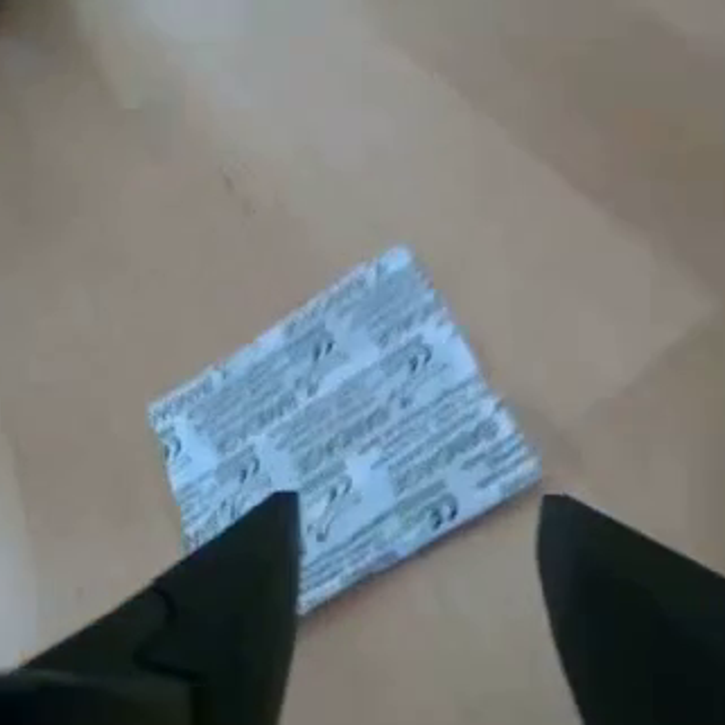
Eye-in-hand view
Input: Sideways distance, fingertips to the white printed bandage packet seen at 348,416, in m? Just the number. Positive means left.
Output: +0.013
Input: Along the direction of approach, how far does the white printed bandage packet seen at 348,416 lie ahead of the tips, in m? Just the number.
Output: 0.079
